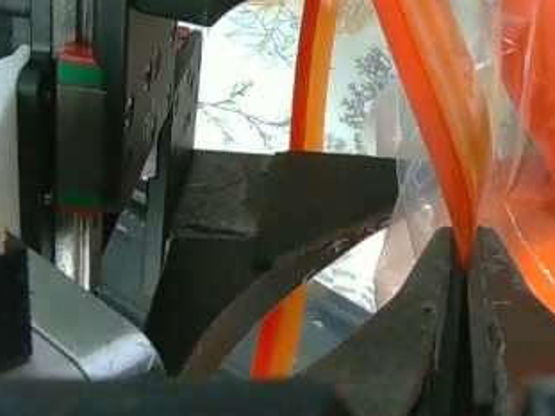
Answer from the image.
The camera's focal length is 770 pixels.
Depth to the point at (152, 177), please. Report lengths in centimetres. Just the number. 19.8
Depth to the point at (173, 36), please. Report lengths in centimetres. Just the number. 17.0
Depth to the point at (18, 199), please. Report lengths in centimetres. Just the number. 14.2
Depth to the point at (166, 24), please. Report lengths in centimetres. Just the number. 16.1
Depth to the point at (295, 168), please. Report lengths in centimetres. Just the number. 23.2
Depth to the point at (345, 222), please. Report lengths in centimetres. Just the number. 21.0
